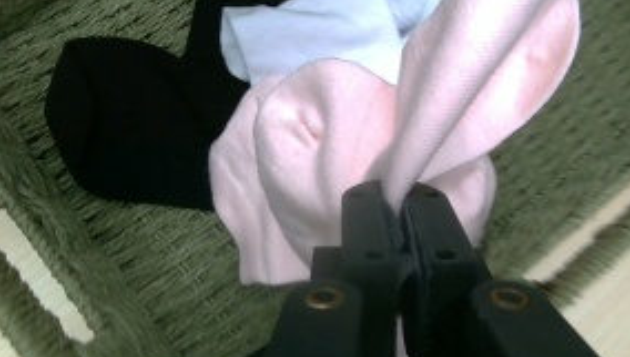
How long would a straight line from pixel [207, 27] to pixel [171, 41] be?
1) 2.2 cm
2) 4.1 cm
1
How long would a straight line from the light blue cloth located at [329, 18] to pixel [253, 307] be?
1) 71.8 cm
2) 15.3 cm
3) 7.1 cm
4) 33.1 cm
2
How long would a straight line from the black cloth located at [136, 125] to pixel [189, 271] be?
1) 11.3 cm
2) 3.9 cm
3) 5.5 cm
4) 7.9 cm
4
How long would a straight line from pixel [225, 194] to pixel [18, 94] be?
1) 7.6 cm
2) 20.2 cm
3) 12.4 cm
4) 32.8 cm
3
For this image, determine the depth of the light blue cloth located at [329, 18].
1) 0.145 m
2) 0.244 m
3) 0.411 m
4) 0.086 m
2
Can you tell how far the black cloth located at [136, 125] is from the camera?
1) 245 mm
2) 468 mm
1
